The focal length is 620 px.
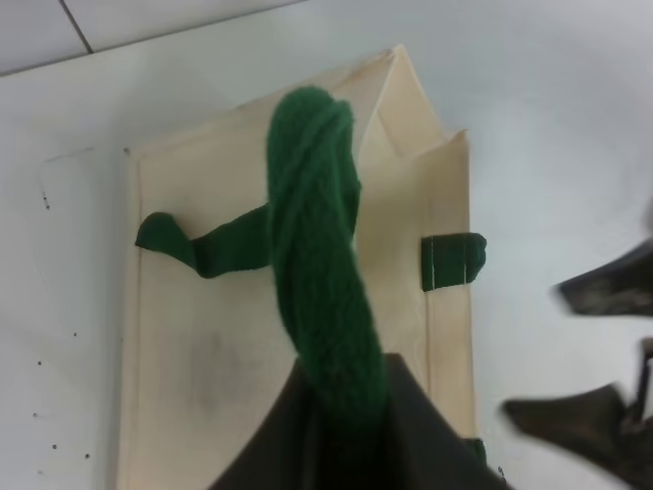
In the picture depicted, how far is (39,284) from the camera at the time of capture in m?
0.432

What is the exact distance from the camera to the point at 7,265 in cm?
43.3

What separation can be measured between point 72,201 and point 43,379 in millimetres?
125

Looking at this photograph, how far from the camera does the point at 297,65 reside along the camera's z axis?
0.488 m

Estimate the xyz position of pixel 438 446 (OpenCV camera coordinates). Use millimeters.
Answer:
(15, 28, 88)

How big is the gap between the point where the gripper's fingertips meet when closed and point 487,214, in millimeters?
344

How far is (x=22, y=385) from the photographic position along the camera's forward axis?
0.416 metres

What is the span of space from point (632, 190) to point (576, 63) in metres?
0.111

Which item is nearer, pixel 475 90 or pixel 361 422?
pixel 361 422

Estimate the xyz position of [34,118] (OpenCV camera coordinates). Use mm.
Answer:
(-222, -97, 466)

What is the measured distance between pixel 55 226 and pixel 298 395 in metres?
0.393

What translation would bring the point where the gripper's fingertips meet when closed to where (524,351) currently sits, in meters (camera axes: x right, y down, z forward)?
(0.127, 0.039, 0.297)

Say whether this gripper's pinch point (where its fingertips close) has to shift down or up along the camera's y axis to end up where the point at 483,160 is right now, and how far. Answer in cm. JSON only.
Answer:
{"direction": "up", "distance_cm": 9.5}

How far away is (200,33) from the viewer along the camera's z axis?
495 millimetres

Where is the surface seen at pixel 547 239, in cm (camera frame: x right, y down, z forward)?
(15.3, -0.7, 44.3)

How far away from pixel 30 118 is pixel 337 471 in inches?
17.72

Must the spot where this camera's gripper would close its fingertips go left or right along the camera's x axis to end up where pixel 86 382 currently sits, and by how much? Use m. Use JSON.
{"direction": "left", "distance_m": 0.168}

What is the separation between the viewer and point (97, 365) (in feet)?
1.377

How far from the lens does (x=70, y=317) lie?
0.427 meters

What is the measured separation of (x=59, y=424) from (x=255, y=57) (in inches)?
11.86

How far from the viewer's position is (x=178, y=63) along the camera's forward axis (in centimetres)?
48.4

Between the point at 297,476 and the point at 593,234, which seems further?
the point at 593,234

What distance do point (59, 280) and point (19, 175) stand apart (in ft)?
0.283

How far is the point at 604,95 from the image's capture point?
0.483 meters

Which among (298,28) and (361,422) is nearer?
(361,422)
